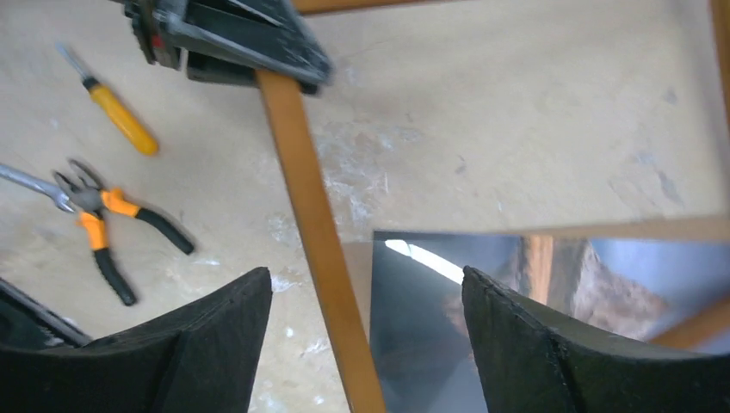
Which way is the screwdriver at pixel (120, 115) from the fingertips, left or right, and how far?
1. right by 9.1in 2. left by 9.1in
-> 2. left by 9.1in
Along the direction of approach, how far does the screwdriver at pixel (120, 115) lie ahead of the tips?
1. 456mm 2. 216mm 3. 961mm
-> 2. 216mm
